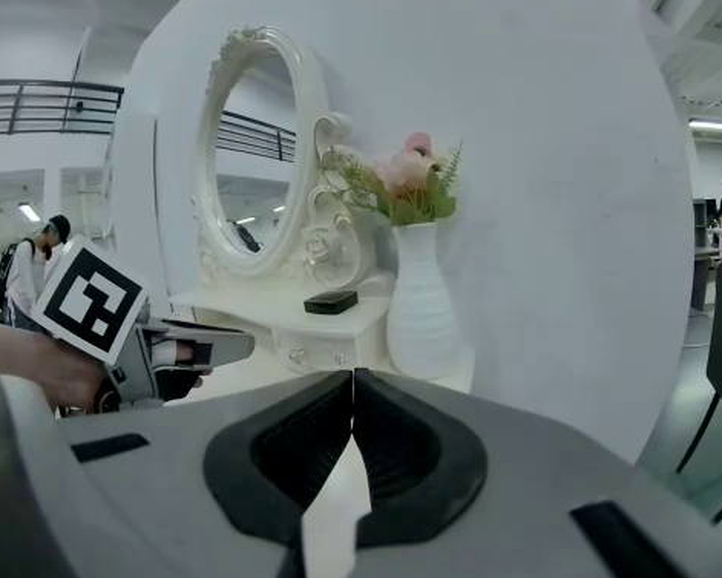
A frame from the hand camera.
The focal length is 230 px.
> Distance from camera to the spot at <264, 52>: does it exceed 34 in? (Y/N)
N
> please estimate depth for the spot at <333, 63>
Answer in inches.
approx. 13.9 in
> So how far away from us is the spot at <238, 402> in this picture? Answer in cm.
approx. 7.5 cm
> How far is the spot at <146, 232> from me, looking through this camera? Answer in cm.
approx. 95.6 cm
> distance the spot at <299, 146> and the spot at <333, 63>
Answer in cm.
approx. 22.0 cm
